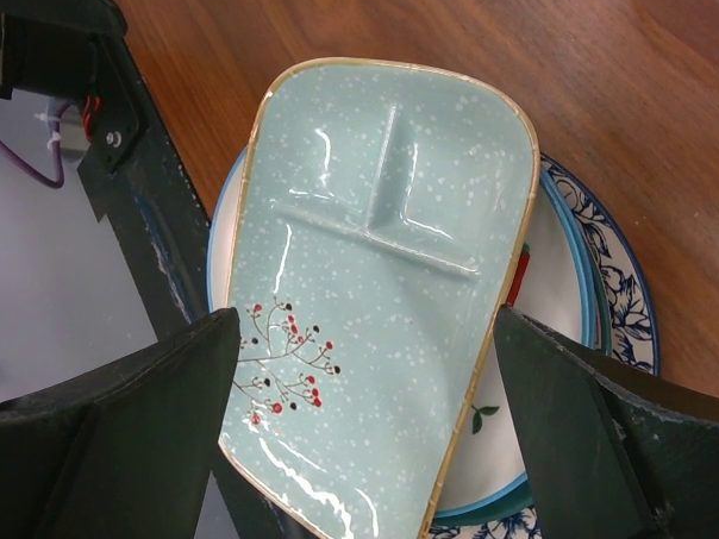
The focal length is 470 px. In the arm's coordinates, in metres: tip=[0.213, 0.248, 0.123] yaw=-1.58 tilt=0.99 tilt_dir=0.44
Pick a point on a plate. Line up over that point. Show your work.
Plate: at (367, 289)
Where the gripper would land: (438, 300)
Gap right in the picture ≈ -0.037 m
Gap up in the picture ≈ 0.003 m
Picture right, in the arm's axes = (cos(yaw), sin(yaw)) = (cos(-1.58), sin(-1.58)) = (-0.009, -1.000)
Picture up, in the arm's axes = (-sin(yaw), cos(yaw)) = (1.000, -0.009)
Move = gap right × picture right + gap up × picture up = -0.037 × (-0.009, -1.000) + 0.003 × (1.000, -0.009) = (0.003, 0.037) m
Goal = tip + move = (0.213, 0.248) + (0.003, 0.037) = (0.216, 0.285) m
Length of the move = √(0.003² + 0.037²) = 0.037 m
Lined up before moving (within 0.02 m)? 0.037 ≥ 0.02, so no
